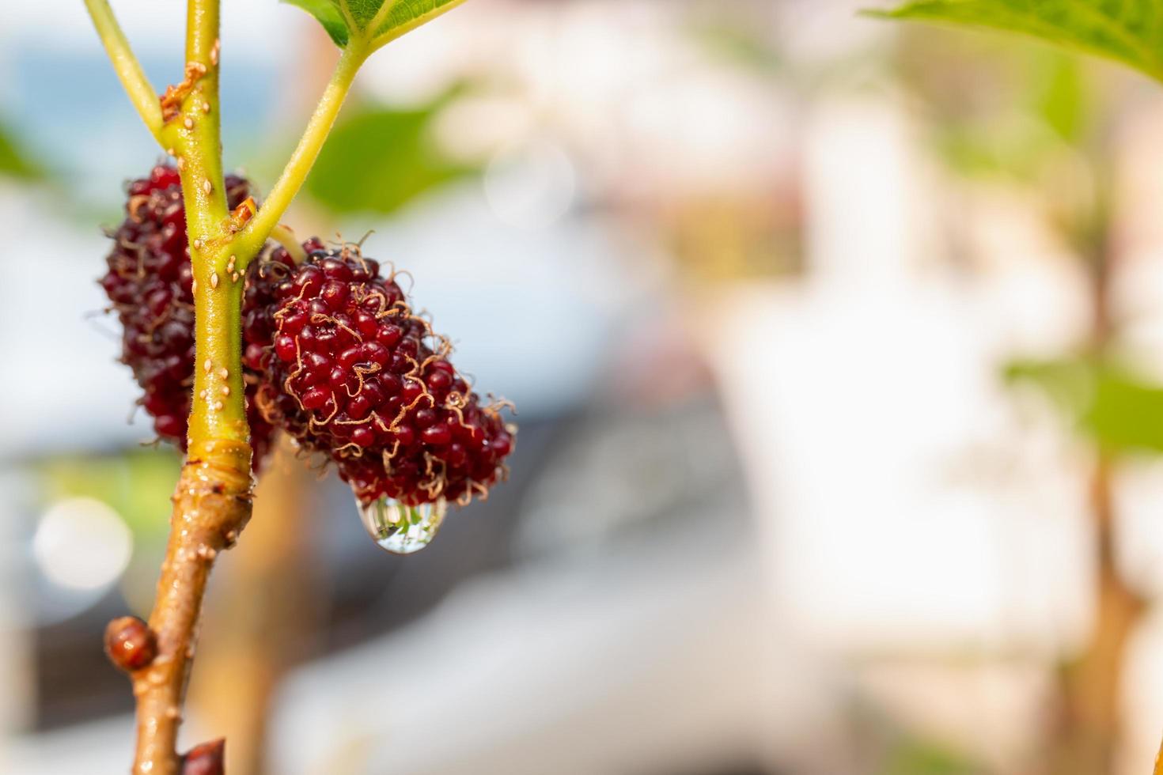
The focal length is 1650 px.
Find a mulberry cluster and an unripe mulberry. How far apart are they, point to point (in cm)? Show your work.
Mulberry cluster: at (307, 357), depth: about 12.2 cm
Unripe mulberry: at (166, 302), depth: about 13.2 cm
Gap in the image plane: about 1.4 cm
Depth gap = 13.2 - 12.2 = 1.0 cm
Distance = sqrt(gap in the image plane^2 + depth gap^2) = sqrt(1.4^2 + 1.0^2) = 1.7 cm
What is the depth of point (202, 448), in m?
0.109
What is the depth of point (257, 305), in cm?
12.5
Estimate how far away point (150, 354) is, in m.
0.132
